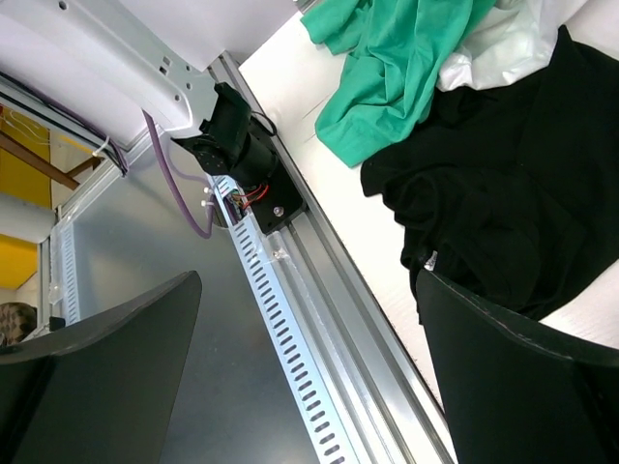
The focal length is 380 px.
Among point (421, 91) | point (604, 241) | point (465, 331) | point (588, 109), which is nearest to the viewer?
point (465, 331)

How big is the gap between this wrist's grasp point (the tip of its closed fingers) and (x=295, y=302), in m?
0.295

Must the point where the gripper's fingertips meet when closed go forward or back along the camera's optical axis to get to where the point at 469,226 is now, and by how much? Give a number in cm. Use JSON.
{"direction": "forward", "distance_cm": 16.3}

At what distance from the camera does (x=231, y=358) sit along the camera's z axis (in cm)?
45.8

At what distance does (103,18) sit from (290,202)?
0.263 meters

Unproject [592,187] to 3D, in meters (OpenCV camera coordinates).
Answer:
(0.226, -0.040, 0.299)

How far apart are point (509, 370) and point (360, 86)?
0.416m

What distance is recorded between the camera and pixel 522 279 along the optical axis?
0.261 m

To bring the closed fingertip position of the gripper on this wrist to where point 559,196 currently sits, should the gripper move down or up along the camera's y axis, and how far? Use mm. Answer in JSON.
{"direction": "up", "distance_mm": 51}

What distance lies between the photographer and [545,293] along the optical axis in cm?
29.0

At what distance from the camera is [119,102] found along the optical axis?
0.678 m

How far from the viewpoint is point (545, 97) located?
0.331m

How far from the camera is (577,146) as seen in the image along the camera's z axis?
1.002ft

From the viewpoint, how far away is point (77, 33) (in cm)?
29.8

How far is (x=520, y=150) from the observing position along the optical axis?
328 mm

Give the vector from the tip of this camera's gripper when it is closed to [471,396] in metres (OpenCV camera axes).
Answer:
(0.045, 0.026, -0.048)

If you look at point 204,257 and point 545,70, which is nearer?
point 545,70

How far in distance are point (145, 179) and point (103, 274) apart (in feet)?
0.605

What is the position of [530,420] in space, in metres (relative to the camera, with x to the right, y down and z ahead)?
(0.044, 0.037, 0.074)

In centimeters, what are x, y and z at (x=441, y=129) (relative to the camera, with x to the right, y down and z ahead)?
(13.5, -11.2, 38.8)

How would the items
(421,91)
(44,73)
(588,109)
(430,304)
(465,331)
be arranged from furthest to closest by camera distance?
(44,73) > (421,91) > (588,109) > (430,304) > (465,331)

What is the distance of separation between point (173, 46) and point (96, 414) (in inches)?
27.91

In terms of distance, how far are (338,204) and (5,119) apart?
8.747ft

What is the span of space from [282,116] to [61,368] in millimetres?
531

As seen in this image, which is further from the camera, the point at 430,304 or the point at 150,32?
the point at 150,32

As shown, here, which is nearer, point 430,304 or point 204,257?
point 430,304

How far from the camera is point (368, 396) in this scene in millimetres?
362
